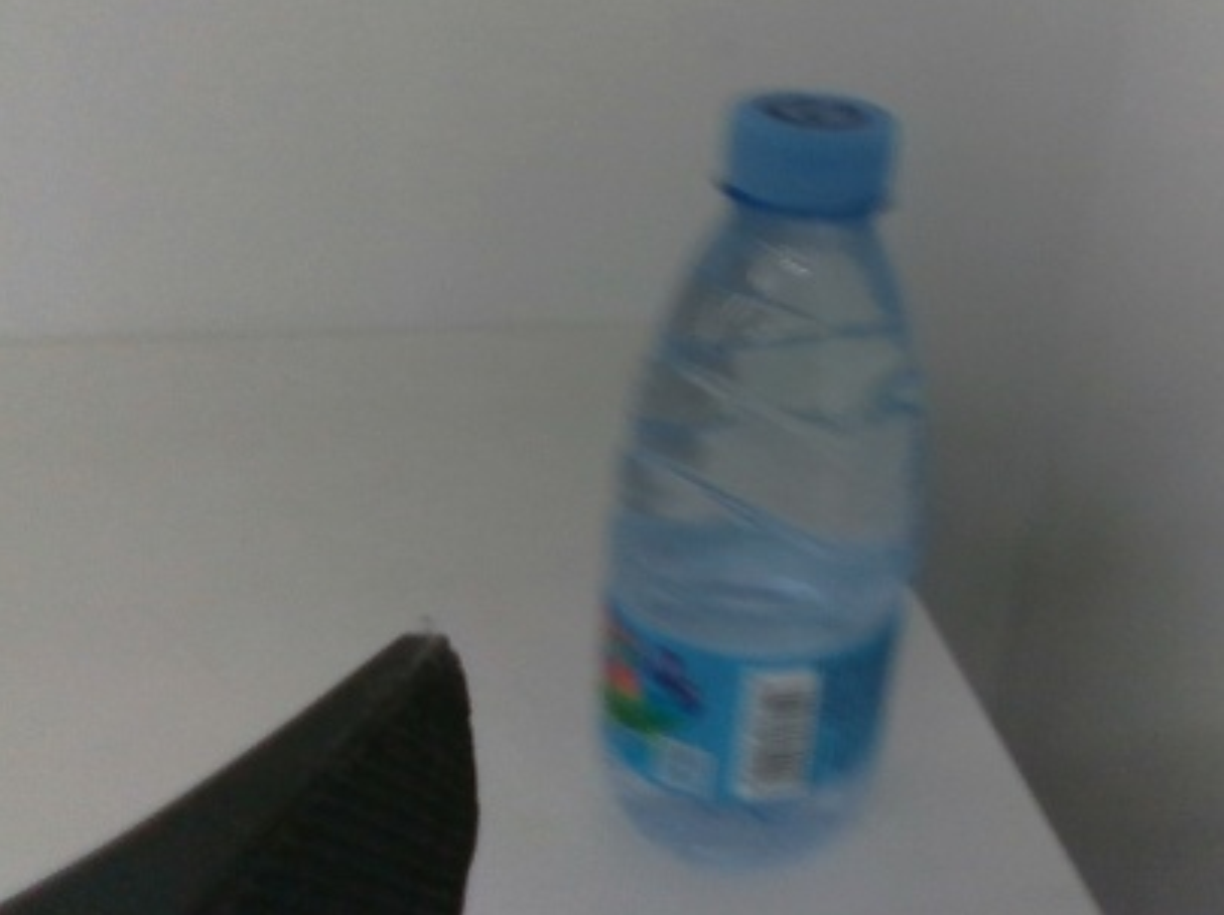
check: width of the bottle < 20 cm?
Yes.
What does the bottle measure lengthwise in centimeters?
Best guess, 16.0 cm.
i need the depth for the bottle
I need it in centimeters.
Somewhere near 26.7 cm.
